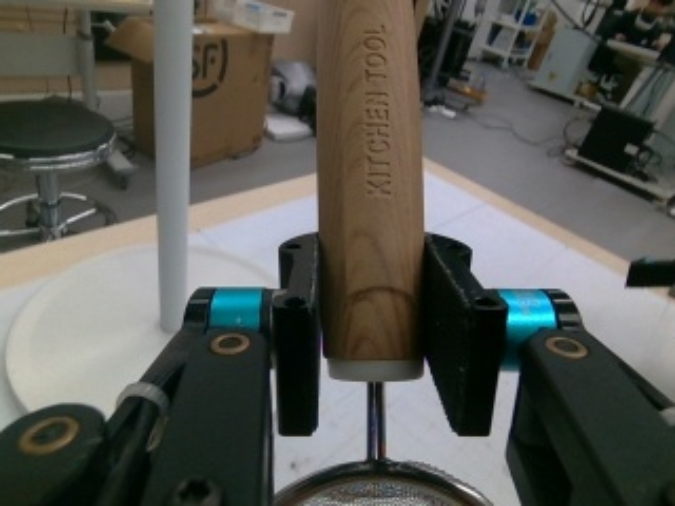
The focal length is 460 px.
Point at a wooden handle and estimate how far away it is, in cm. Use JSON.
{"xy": [368, 87], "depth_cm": 9.2}
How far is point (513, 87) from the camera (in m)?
4.888
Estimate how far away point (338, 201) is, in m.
0.088
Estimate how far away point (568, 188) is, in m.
2.697
